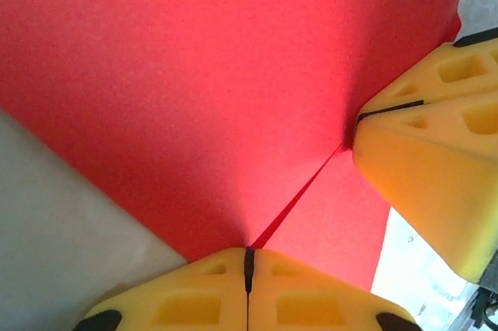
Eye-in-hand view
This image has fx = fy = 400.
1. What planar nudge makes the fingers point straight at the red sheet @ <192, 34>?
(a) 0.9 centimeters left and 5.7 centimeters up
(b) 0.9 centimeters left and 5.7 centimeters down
(a)
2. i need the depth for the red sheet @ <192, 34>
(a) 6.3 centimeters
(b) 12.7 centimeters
(a)
